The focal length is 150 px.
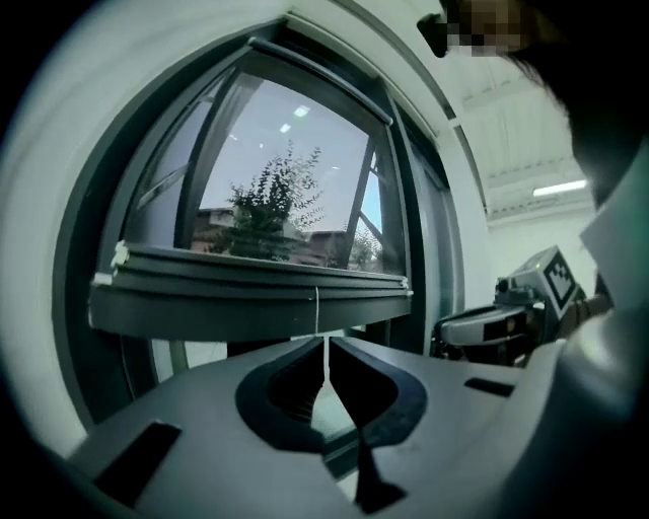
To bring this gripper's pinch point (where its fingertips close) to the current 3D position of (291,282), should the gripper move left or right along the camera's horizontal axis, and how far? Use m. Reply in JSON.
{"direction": "left", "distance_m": 0.068}

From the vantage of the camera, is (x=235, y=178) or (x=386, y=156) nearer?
(x=235, y=178)

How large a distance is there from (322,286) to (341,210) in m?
0.20

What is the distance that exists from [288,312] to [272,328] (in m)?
0.04

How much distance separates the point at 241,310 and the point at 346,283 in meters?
0.21

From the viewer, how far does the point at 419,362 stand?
0.06 metres

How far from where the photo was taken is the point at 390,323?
0.51m

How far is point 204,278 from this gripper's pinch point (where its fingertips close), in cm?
19.4

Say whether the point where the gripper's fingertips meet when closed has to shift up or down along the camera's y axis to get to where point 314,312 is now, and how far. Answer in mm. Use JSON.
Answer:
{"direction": "down", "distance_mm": 45}

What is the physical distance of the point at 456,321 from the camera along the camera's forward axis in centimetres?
13.0

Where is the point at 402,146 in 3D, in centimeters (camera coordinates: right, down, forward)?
(32.3, -48.7, 53.1)

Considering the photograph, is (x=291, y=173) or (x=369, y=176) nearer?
(x=291, y=173)

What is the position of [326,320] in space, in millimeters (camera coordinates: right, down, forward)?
(-2, 119, 284)

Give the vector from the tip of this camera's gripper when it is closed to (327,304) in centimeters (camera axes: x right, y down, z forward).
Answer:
(-0.8, 3.5, 18.0)

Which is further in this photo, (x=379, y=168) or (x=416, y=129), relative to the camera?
(x=416, y=129)

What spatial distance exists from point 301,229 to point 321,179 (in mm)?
148

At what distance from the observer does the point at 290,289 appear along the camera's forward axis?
0.25 m

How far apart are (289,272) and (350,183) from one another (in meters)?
0.31

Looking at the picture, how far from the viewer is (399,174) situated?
0.52m

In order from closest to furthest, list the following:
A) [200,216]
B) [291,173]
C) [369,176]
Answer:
1. [200,216]
2. [291,173]
3. [369,176]

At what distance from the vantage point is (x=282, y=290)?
0.24 metres

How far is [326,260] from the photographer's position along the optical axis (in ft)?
1.10

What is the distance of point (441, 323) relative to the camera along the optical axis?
141 mm

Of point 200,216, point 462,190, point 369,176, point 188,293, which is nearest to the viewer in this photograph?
point 188,293

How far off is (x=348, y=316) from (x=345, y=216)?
242 mm

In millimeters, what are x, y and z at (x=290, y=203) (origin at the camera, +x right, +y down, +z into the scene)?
(-76, -119, 307)

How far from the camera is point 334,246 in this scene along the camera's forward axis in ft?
1.16
